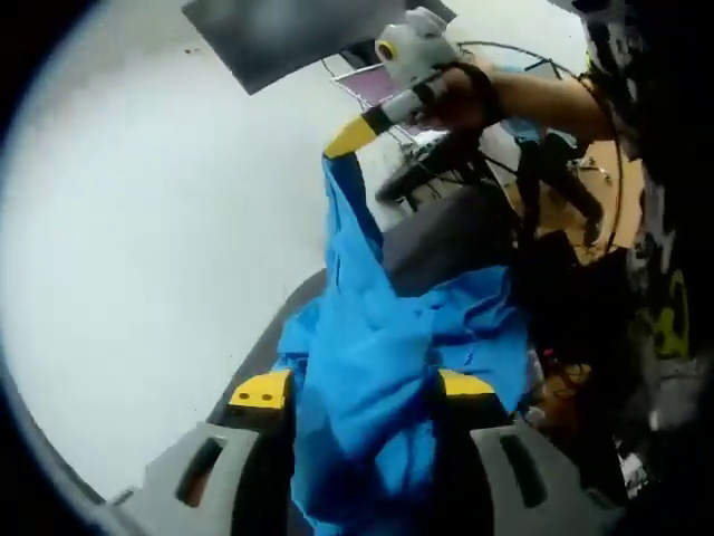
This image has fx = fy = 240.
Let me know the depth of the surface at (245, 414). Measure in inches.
Somewhere near 2.6 in.
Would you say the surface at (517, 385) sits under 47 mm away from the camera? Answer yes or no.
No
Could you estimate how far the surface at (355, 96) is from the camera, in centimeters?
It's 39.6 cm away.
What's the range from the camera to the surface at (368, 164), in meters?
Roughly 1.367 m from the viewpoint.
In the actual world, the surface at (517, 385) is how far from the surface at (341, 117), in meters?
Approximately 1.686 m.
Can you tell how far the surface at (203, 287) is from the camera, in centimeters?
61.0 cm, roughly.
